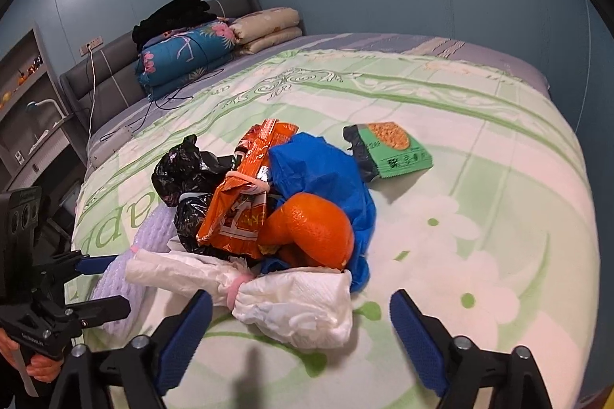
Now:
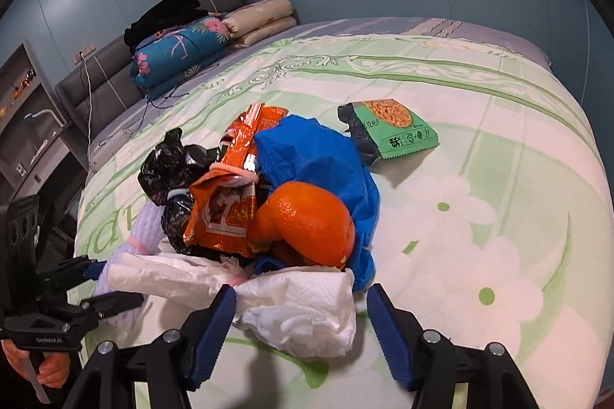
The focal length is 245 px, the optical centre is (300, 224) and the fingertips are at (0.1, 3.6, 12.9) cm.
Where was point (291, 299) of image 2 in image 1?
[295, 296]
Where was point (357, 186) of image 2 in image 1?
[357, 200]
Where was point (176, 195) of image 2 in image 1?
[188, 197]
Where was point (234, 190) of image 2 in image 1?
[246, 197]
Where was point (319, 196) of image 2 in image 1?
[325, 207]
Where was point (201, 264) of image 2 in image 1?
[212, 262]
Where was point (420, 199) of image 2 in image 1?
[412, 215]
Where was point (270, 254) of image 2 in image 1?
[276, 256]
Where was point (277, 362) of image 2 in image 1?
[278, 353]
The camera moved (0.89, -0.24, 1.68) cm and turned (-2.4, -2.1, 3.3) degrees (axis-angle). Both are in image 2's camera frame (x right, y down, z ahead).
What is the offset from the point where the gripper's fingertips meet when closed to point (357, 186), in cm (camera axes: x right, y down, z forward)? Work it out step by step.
Match in image 1: (357, 200)
Lens distortion: small
Without the rotation = (357, 200) rotated by (2.4, 2.1, -3.3) degrees = (365, 186)
Parallax in x = 365 − 357 = 8 px, too small to triangulate
Depth by eye ≈ 14.0 cm
Right of the camera = (x − centre x) × depth ÷ focal length = (357 − 300) × 14.0 ÷ 245 = 3.3 cm
Down from the camera = (y − centre y) × depth ÷ focal length = (186 − 224) × 14.0 ÷ 245 = -2.2 cm
From the fingertips = (right, down, depth) − fingertips = (3.3, -2.2, 14.0) − (0.1, 3.6, 12.9) = (3.2, -5.8, 1.1) cm
Is that point where the fingertips would close? no
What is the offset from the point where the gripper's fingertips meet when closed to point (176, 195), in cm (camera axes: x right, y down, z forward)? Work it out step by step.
Match in image 1: (188, 197)
Lens distortion: too large to triangulate
Depth by eye ≈ 16.5 cm
Right of the camera ≈ -9.3 cm
Down from the camera ≈ -2.2 cm
From the fingertips = (right, down, depth) − fingertips = (-9.3, -2.2, 16.5) − (0.1, 3.6, 12.9) = (-9.4, -5.8, 3.6) cm
Is that point where the fingertips would close? no
